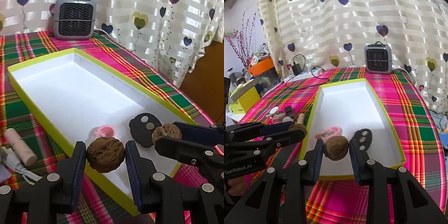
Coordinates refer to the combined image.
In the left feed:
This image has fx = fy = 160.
Ignore everything else; how wide is the dark brown walnut near (105, 154)?
[A] 0.003 metres
[B] 0.006 metres
[C] 0.013 metres
[D] 0.028 metres
Answer: [D]
Say how far the dark brown walnut near (105, 154) is from the pink stick near (19, 146).
[A] 0.059 metres
[B] 0.032 metres
[C] 0.106 metres
[D] 0.190 metres
Answer: [C]
Estimate the camera's range to the grey heater near (75, 17).
[A] 0.694 metres
[B] 0.410 metres
Answer: [B]
